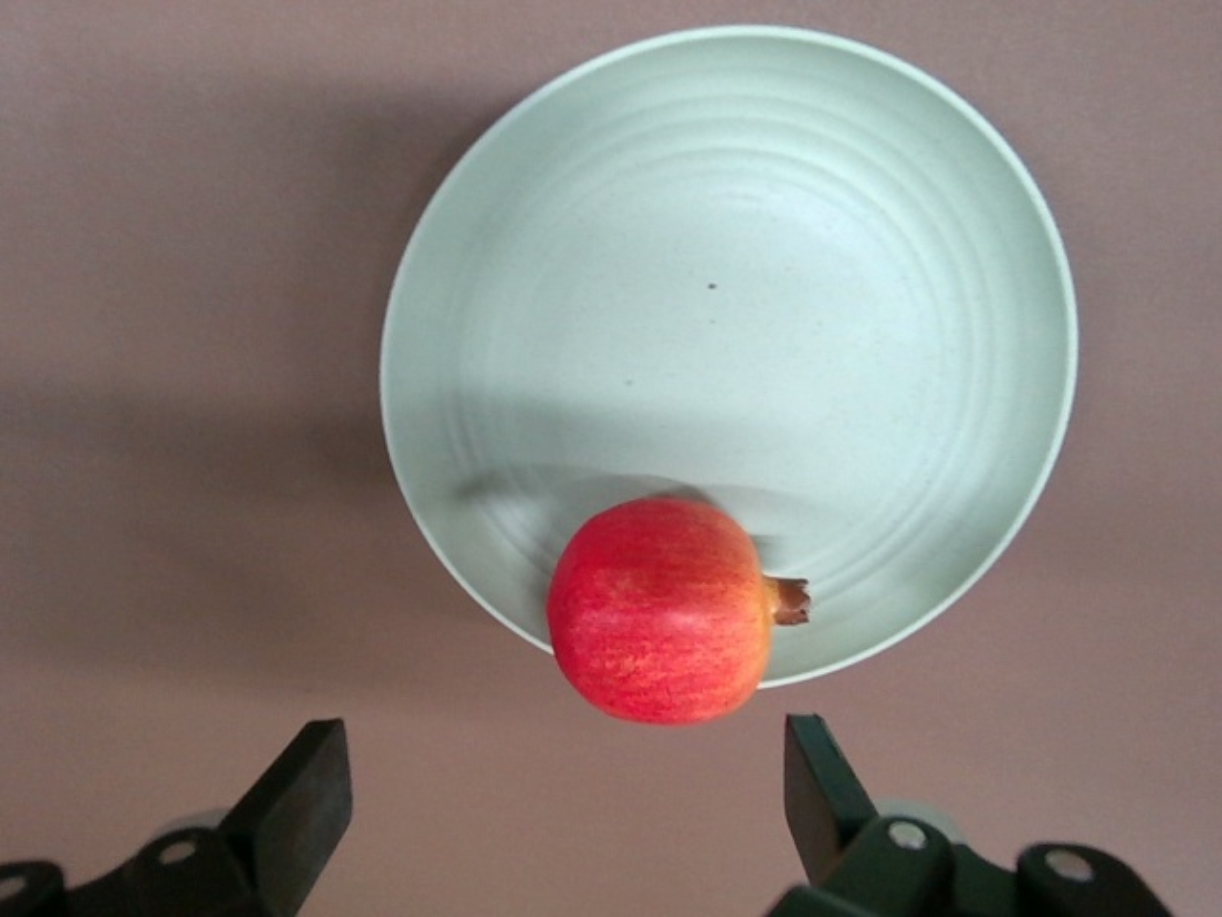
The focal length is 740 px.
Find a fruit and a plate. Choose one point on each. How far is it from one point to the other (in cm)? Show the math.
Fruit: at (659, 608), depth ~ 22.6 cm
Plate: at (764, 287), depth ~ 24.3 cm
Difference across the image ~ 10.8 cm
Depth difference = 24.3 - 22.6 = 1.7 cm
Straight-line distance = sqrt(difference across the image**2 + depth difference**2) = sqrt(10.8**2 + 1.7**2) = 10.9 cm
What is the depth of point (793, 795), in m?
0.14
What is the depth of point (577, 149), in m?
0.22
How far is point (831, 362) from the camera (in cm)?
25.2
